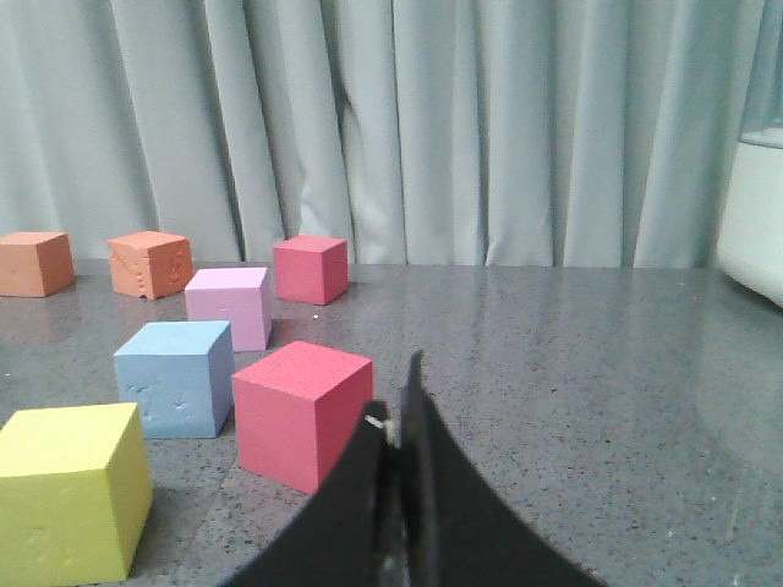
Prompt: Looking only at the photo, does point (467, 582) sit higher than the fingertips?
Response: no

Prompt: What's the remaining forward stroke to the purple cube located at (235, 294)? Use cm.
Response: roughly 37.8 centimeters

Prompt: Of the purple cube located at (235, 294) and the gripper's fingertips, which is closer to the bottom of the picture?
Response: the gripper's fingertips

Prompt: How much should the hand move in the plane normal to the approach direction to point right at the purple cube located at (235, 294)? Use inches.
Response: left 5.3 inches, then down 4.8 inches

